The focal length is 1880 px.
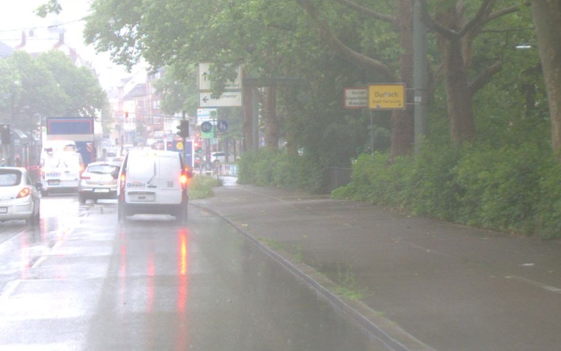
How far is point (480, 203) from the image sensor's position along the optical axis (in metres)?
36.9

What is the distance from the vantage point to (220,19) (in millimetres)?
59423

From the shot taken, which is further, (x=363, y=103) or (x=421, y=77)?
(x=363, y=103)

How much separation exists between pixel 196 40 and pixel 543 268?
43349 millimetres

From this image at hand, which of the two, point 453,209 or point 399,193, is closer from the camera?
point 453,209

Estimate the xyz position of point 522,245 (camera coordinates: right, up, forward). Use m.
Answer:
(3.86, -1.11, 30.14)

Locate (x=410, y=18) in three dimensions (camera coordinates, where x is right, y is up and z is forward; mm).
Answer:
(3691, 4447, 53890)

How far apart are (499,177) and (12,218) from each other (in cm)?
1440

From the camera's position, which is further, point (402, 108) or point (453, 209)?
point (402, 108)

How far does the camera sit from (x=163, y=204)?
45778 mm

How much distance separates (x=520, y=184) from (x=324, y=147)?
119 feet

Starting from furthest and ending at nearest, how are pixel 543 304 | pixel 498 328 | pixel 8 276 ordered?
pixel 8 276
pixel 543 304
pixel 498 328

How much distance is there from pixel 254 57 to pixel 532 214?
33.6 m

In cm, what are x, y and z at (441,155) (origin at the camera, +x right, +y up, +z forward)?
(370, 47, 4325)

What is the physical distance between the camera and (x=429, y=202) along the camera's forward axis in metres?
44.9

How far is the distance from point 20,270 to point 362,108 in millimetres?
16524

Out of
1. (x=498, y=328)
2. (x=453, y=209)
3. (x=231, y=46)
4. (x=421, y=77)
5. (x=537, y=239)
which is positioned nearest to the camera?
(x=498, y=328)

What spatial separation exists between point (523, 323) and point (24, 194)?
28201 mm

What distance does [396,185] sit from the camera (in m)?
52.4

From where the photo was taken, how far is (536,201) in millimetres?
31935

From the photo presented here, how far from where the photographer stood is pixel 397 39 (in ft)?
215

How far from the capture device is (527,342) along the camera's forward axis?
50.4 ft

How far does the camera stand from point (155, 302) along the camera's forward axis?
4586 centimetres
